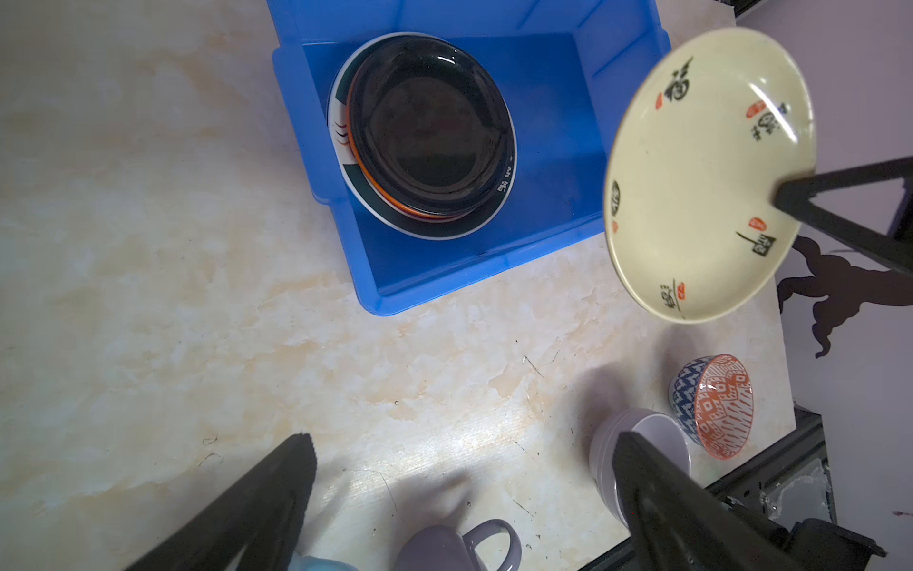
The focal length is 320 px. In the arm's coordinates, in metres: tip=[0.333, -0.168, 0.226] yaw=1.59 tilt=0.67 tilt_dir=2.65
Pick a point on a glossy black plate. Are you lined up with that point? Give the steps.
Glossy black plate: pixel (429, 133)
Spot straight below the gripper: (371, 360)
Gap right in the image ~ 0.045 m
Gap up in the image ~ 0.196 m
Image right, in the arm's axes = (cos(yaw), sin(yaw)) = (cos(1.59), sin(1.59)) = (-0.019, 1.000)
Image up, in the arm's axes = (-sin(yaw), cos(yaw)) = (-1.000, -0.019)
Move = gap right * image right + gap up * image up = 0.045 * (-0.019, 1.000) + 0.196 * (-1.000, -0.019) = (-0.197, 0.041) m
Target = tip + move = (0.333, -0.168) + (-0.197, 0.041) = (0.136, -0.127) m
Length of the move = sqrt((-0.197)**2 + 0.041**2) = 0.201 m
Lined up (within 0.02 m)? 0.201 >= 0.02, so no
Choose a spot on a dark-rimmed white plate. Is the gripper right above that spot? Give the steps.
Dark-rimmed white plate: pixel (395, 218)
Spot straight below the gripper: (371, 360)
Gap right in the image ~ 0.014 m
Gap up in the image ~ 0.118 m
Image right, in the arm's axes = (cos(yaw), sin(yaw)) = (cos(1.59), sin(1.59)) = (-0.019, 1.000)
Image up, in the arm's axes = (-sin(yaw), cos(yaw)) = (-1.000, -0.019)
Move = gap right * image right + gap up * image up = 0.014 * (-0.019, 1.000) + 0.118 * (-1.000, -0.019) = (-0.118, 0.012) m
Target = tip + move = (0.333, -0.168) + (-0.118, 0.012) = (0.215, -0.156) m
Length of the move = sqrt((-0.118)**2 + 0.012**2) = 0.119 m
Lined up (within 0.02 m)? 0.119 >= 0.02, so no
